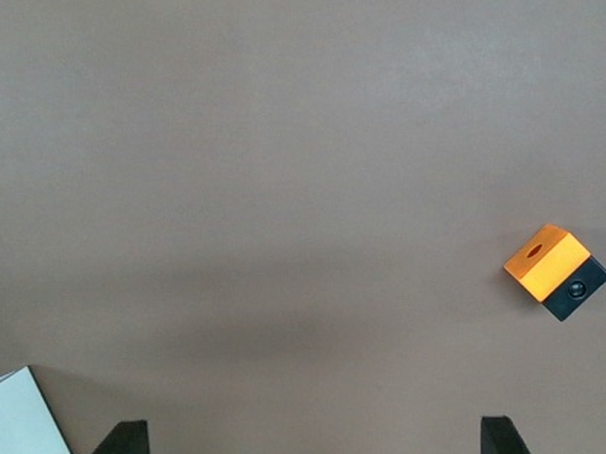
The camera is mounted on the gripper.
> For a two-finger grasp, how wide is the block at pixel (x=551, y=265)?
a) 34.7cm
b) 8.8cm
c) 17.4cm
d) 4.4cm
b
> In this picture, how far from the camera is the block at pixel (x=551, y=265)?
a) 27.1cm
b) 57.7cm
b
